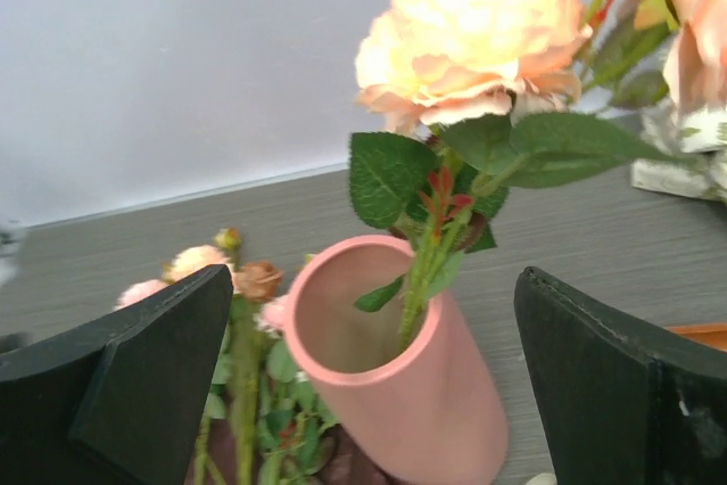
Prompt: Starting from the centre of the picture, which direction leads toward the flower at column 479, row 34, left or right?
Response: right

Prompt: Trimming one side off the image so that the flower at column 479, row 34 is cut out, which side goes, the left or right?
Response: right

